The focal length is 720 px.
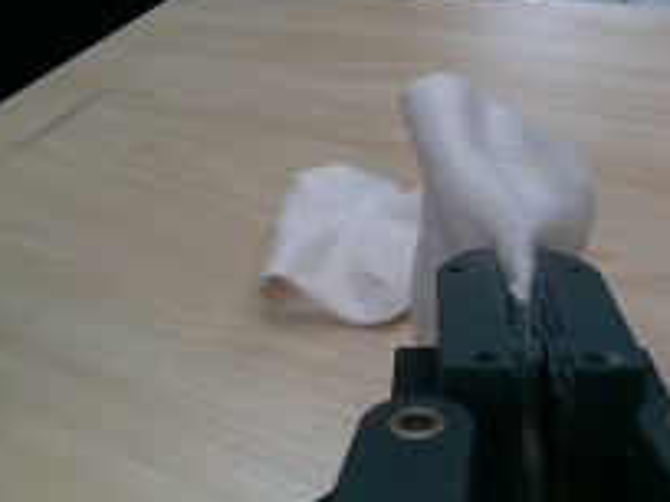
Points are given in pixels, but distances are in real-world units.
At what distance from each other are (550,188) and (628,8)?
39.1cm

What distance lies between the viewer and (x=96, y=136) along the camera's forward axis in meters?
0.504

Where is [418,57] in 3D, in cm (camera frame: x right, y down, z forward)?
(5.8, -13.0, 48.2)

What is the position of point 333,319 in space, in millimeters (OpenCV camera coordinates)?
(1, 30, 318)

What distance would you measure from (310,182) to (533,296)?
264mm

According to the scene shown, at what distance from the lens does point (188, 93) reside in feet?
1.707

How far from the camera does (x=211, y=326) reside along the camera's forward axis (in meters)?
0.335

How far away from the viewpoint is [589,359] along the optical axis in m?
0.075

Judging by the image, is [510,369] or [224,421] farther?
[224,421]

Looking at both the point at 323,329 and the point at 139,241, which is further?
the point at 139,241

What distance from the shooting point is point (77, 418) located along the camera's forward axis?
314mm

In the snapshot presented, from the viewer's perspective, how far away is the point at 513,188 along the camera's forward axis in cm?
13.7

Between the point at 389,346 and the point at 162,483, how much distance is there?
100mm

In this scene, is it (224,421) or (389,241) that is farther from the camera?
(389,241)

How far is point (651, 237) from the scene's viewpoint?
30.3 centimetres

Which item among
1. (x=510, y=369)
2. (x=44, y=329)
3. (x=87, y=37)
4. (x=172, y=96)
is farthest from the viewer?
(x=87, y=37)

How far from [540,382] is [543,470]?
11 millimetres

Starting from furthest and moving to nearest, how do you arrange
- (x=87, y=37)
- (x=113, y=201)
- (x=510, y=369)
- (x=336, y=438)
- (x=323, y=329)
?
(x=87, y=37) > (x=113, y=201) > (x=323, y=329) > (x=336, y=438) > (x=510, y=369)

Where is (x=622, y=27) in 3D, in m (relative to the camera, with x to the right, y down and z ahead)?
(0.189, -0.147, 0.449)

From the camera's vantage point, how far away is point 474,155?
0.466 feet

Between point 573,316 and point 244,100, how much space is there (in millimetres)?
433

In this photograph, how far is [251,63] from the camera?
534 mm

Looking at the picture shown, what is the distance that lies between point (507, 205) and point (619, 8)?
41.2 cm
